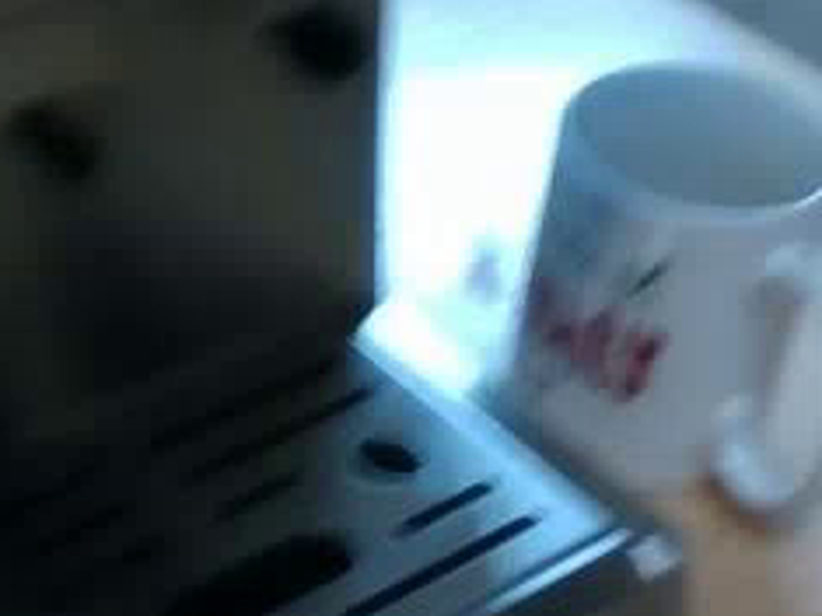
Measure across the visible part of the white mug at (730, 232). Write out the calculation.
Actual size ≈ 11.7 cm
Endpoints: (676, 484), (763, 81)
Size in pixels = √((763 - 676)² + (484 - 81)²) = 412 px
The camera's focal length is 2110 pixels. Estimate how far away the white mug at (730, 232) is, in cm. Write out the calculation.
Depth = focal length · actual size / size in pixels = 2110 · 11.7 / 412 = 59.9 cm
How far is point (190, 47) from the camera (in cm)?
33.9
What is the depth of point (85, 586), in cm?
49.7
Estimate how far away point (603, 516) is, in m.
0.524
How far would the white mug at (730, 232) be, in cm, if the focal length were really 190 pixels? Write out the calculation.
Depth = focal length · actual size / size in pixels = 190 · 11.7 / 412 = 5.4 cm
